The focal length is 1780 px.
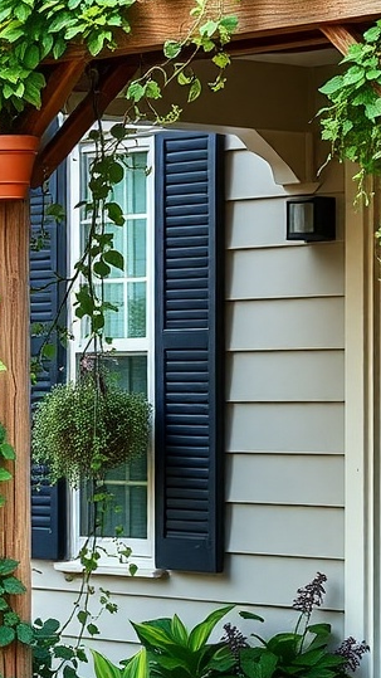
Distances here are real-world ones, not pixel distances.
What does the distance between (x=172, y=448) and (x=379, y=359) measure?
974mm

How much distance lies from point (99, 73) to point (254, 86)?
1.02 m

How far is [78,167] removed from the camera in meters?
6.97

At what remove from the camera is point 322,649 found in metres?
5.77

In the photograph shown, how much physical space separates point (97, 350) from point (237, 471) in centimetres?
78

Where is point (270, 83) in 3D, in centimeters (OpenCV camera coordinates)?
(28, -87, 614)

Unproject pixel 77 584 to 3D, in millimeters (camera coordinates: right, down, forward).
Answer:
(-441, 953, 6888)

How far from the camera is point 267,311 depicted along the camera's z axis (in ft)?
20.7

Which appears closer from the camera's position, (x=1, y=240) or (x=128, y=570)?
(x=1, y=240)

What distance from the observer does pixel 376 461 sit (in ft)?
19.2

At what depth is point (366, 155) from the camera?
4179mm

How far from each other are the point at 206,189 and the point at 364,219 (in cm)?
74

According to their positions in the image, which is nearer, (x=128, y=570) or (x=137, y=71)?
(x=137, y=71)

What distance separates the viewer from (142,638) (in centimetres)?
591

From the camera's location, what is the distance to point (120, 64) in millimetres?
5093

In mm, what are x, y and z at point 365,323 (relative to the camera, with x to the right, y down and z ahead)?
(579, -50, 5901)

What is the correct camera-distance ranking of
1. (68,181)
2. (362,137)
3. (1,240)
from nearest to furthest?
(362,137) < (1,240) < (68,181)

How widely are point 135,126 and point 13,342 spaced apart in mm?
1585

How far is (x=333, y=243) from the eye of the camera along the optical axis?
6109 mm

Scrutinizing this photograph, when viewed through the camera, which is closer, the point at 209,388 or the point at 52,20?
the point at 52,20

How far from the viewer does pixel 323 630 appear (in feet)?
19.1

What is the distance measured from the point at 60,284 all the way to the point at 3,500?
2.21m

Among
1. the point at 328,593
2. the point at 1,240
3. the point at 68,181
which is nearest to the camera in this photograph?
the point at 1,240
